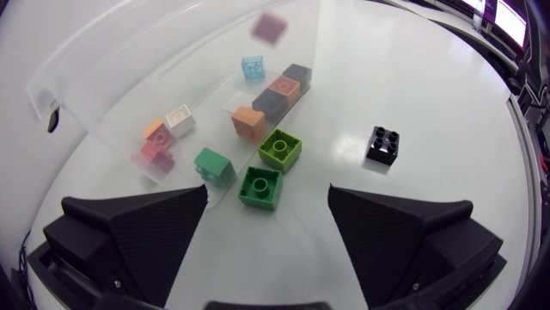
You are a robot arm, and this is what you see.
the loose black brick at [383, 144] distance to camera - 18 centimetres
line length the loose black brick at [383, 144] to point [275, 132] - 12 centimetres
farther from lens, point [244, 235] or point [381, 92] - point [381, 92]
